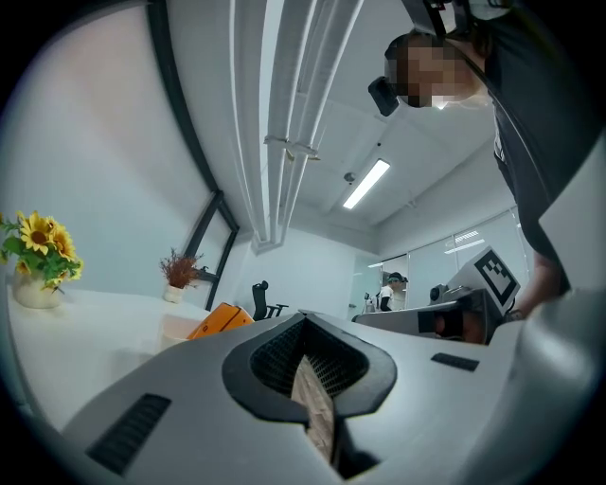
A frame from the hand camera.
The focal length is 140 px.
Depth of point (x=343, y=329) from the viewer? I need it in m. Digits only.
0.08
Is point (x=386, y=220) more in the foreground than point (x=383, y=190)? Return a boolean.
false
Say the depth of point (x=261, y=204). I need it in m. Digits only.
1.92
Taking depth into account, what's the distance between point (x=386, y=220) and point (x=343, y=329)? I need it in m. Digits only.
4.49
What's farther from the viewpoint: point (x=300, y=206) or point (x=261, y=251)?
point (x=300, y=206)
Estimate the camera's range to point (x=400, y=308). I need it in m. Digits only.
2.58
